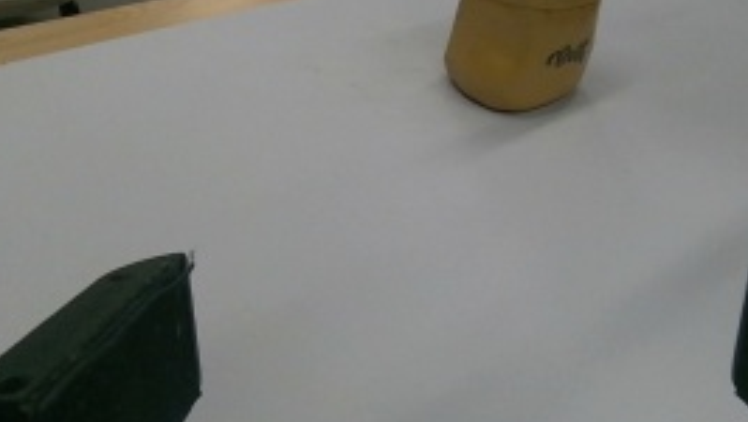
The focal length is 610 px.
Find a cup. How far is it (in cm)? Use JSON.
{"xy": [527, 26], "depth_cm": 31.1}
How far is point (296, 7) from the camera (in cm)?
43.3
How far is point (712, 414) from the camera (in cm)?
21.0
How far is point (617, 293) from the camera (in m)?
0.249
